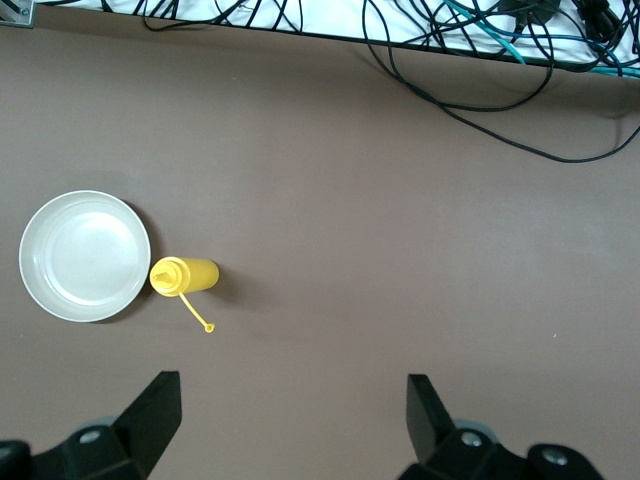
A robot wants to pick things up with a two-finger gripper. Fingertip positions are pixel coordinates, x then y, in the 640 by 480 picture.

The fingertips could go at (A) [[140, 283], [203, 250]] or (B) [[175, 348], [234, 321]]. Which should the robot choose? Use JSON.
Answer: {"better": "A", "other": "off_balance"}

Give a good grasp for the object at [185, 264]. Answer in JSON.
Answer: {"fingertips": [[157, 302], [196, 251]]}

